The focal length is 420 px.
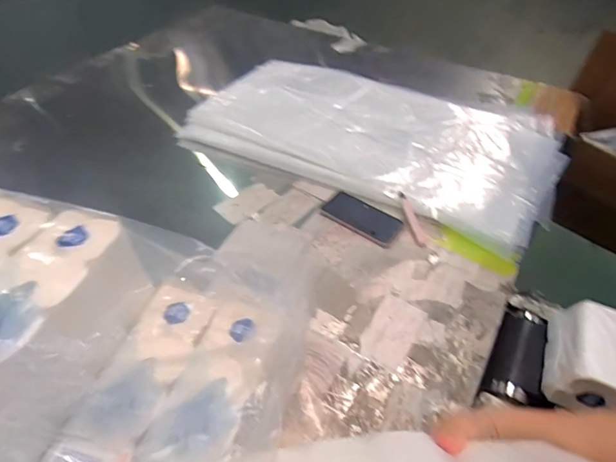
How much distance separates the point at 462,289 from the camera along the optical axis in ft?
2.43

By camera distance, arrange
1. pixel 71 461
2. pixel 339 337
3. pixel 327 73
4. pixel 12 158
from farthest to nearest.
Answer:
pixel 327 73, pixel 12 158, pixel 339 337, pixel 71 461

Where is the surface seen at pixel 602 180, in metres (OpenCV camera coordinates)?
(0.717, -0.122, 1.033)

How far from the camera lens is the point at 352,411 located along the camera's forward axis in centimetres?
59.7

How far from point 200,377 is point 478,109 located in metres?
0.97

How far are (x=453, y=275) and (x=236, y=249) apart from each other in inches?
15.80

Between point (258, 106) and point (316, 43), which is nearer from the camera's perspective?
point (258, 106)

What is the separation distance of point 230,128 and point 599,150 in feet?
3.06

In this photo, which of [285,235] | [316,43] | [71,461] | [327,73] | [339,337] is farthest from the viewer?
[316,43]

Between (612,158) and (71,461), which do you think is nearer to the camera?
(71,461)

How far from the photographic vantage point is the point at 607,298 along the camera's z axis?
5.262 feet

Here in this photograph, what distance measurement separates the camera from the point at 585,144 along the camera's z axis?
1084 millimetres

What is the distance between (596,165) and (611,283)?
74.6 cm

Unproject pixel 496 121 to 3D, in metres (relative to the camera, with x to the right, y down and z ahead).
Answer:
(0.473, -0.274, 1.063)

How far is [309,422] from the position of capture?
56.8 cm

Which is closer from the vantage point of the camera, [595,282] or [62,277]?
[62,277]

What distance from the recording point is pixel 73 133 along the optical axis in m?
1.08

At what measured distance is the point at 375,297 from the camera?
2.394ft

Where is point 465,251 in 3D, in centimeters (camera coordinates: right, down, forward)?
(29.1, 3.9, 78.4)

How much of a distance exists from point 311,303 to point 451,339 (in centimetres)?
23.0

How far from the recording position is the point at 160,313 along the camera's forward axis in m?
0.55

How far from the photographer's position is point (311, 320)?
0.69m

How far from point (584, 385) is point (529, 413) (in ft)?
0.59
